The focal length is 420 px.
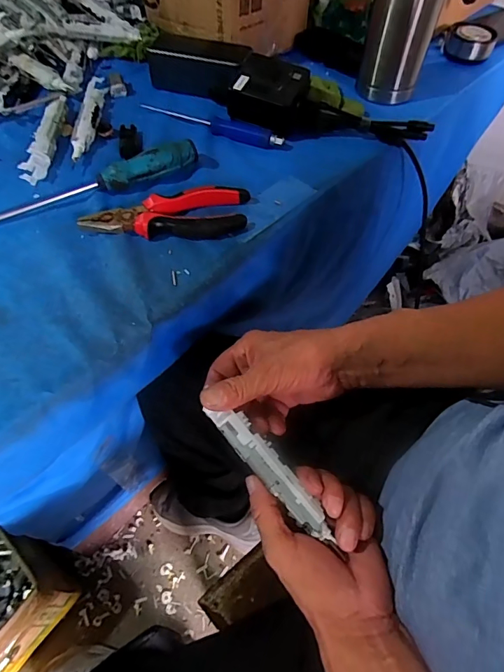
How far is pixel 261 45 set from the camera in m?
0.582

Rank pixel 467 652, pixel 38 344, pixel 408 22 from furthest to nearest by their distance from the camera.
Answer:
pixel 408 22 > pixel 38 344 > pixel 467 652

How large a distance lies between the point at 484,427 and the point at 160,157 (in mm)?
386

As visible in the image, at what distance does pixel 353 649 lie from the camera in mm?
265

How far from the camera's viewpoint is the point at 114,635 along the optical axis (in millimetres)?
750

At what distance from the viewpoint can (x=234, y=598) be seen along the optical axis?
427 millimetres

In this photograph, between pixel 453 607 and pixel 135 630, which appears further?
pixel 135 630

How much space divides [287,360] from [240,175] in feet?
0.784

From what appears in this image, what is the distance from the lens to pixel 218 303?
405 mm

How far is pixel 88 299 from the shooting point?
361 millimetres

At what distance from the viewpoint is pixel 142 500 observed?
0.877m

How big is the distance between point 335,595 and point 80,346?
0.259 m

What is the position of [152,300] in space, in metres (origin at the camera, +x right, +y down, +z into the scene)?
(-0.085, -0.031, 0.360)

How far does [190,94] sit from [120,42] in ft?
0.499

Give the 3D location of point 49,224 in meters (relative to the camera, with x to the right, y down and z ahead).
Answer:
(-0.202, -0.111, 0.416)

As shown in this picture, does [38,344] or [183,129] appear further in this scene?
[183,129]

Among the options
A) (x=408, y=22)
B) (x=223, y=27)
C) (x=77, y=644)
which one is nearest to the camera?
(x=408, y=22)

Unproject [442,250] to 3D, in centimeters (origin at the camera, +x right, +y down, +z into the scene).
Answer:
(44.9, -20.1, 98.4)

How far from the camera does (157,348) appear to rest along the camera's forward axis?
0.376m

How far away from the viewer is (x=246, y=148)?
1.624 ft

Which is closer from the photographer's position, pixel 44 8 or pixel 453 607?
pixel 453 607

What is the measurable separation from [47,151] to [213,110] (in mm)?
202

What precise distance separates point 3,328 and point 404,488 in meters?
0.350
